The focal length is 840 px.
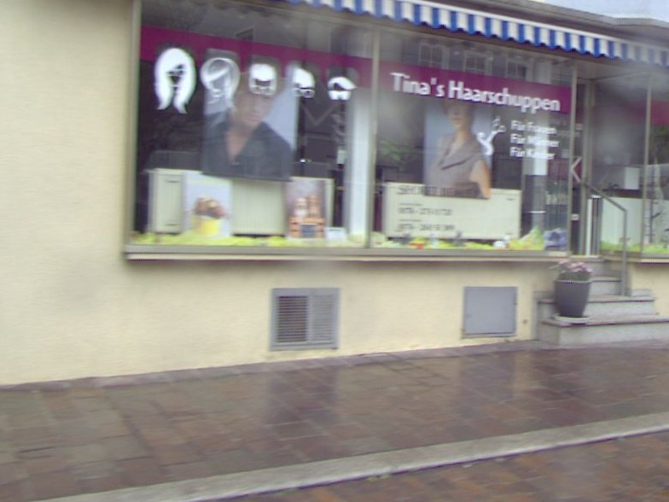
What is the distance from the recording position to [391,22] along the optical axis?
26.2 ft

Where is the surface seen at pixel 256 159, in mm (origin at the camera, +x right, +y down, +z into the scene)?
(-661, -768, 7359)

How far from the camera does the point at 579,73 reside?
9886 mm

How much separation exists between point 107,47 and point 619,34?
5.17 m

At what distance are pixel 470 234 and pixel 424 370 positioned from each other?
4.57 ft

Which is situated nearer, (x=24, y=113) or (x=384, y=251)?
(x=24, y=113)

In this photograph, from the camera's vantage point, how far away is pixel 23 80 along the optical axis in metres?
6.47

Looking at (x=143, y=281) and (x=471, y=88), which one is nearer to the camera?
(x=143, y=281)

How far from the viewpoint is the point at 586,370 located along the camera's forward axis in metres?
9.54

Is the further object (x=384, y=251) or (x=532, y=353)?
(x=532, y=353)

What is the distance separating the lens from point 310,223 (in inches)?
298

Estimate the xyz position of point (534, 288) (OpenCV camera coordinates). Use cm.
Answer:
(214, 38, 879)

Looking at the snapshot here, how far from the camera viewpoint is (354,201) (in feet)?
25.9

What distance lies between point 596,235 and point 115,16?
6.02 metres

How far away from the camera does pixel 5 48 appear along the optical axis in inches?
252

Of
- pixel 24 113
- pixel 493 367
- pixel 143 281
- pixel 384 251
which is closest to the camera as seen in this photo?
pixel 24 113

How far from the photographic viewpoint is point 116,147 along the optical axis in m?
6.83

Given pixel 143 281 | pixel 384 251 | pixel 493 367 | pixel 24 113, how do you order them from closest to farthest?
pixel 24 113, pixel 143 281, pixel 384 251, pixel 493 367

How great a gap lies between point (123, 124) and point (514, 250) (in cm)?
409

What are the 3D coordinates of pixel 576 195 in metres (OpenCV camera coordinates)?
(2.91, -0.64, 9.84)

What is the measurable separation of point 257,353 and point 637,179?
479 cm

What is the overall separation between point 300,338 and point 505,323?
2.30 m

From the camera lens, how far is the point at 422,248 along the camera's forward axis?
315 inches
